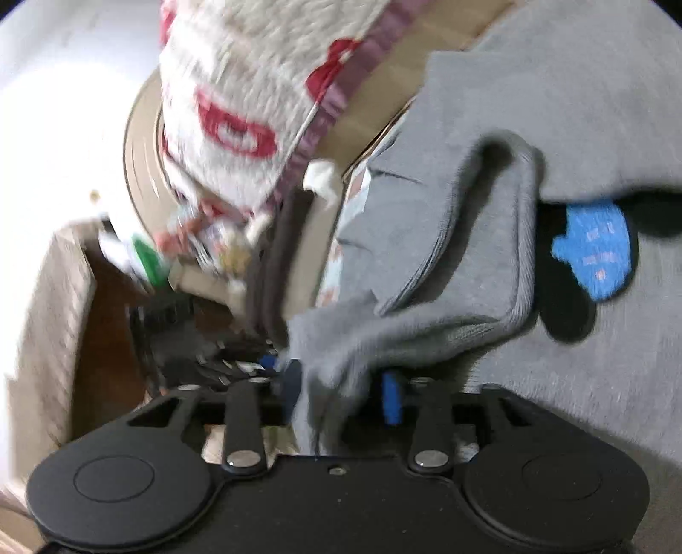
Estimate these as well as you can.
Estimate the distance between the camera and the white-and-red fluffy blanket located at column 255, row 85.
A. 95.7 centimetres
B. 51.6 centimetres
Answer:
B.
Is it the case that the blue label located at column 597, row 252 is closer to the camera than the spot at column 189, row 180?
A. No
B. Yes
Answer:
B.
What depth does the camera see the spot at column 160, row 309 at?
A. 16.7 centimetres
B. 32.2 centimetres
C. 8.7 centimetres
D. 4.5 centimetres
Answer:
B.
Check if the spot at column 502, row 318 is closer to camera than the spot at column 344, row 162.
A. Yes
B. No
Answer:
A.
